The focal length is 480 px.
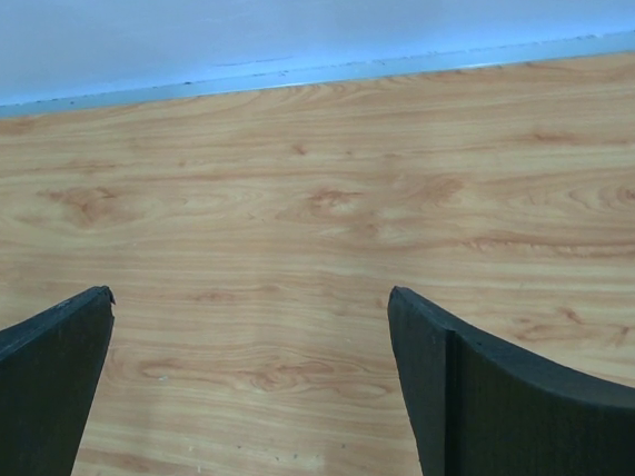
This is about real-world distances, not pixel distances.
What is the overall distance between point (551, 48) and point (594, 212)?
7.40 inches

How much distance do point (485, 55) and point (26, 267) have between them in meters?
0.604

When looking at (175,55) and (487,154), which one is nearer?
(487,154)

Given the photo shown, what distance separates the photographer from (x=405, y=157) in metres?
0.512

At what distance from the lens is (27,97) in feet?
2.237

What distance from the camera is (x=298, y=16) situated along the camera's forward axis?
51.6 cm

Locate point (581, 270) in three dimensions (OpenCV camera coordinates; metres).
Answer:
(0.228, 0.028, 0.440)

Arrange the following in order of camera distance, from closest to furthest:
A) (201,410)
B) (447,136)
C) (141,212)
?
(201,410), (447,136), (141,212)

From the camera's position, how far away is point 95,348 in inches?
5.01

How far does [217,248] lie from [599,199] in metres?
0.375

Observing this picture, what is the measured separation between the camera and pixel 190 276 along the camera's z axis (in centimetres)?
52.3

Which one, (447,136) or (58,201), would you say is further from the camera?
(58,201)

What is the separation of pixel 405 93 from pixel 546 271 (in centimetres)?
23.5

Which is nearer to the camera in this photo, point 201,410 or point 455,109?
point 201,410

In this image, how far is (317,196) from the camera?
20.48 inches

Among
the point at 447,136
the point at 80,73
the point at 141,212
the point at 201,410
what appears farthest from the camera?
the point at 80,73

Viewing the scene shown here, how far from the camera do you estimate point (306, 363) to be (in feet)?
1.524

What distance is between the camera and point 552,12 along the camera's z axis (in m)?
0.498

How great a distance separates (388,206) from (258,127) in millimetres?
187

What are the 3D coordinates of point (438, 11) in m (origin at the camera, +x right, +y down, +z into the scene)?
(0.123, -0.233, 0.503)

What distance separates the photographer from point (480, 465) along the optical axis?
0.288 feet

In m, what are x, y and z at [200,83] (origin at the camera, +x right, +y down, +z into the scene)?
(-0.154, -0.203, 0.615)

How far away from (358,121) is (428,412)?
45.8cm
